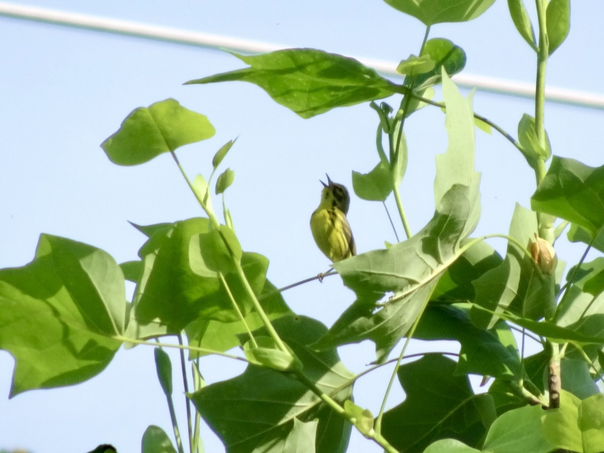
[request] How wide should I open the fingers to get around the brown bud seen at x=543, y=254? Measure in metres. Round it. Answer in a sentence.
[reply] Measured across, the brown bud seen at x=543, y=254 comes to 0.02 metres.
[request] Counting whichever dimension is longest, which is bigger, the brown bud seen at x=543, y=254 or the leaf stem seen at x=235, y=261? Answer in a sentence.
[reply] Comparing the real dimensions of the brown bud seen at x=543, y=254 and the leaf stem seen at x=235, y=261, the bigger is the leaf stem.
[request] In the real world, how long is the shaded leaf seen at x=416, y=251? Measure in metres. Round it. Answer in a sentence.
[reply] Along its longest axis, the shaded leaf seen at x=416, y=251 measures 0.19 metres.
